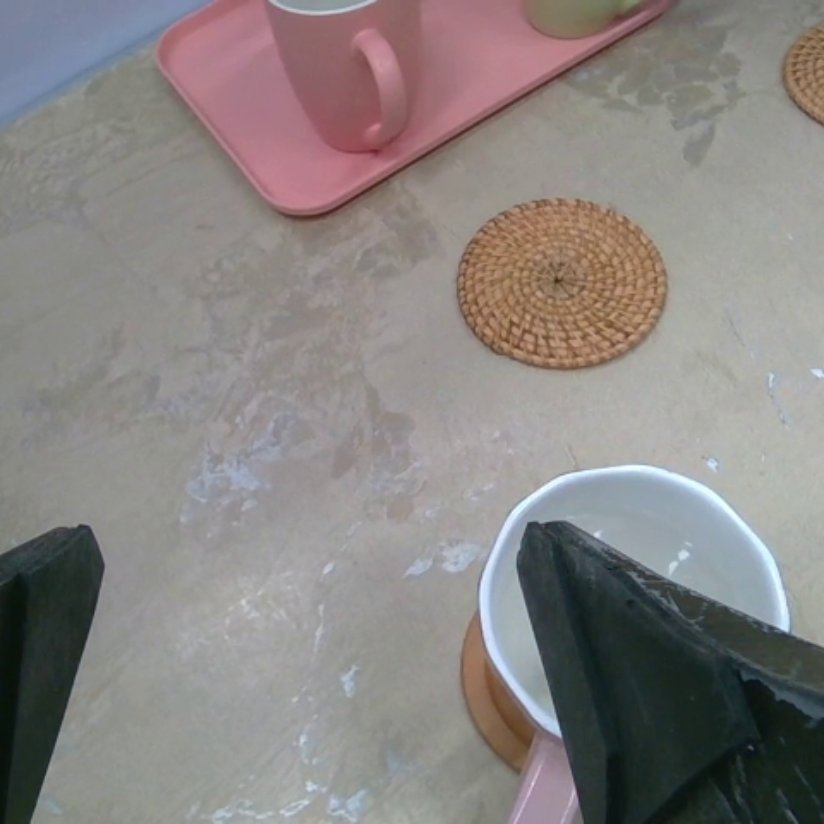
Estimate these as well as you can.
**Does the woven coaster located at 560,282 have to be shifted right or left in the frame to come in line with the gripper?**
Left

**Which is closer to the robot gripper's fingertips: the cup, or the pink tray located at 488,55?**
The cup

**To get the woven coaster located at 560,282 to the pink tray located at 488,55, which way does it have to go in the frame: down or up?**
Up

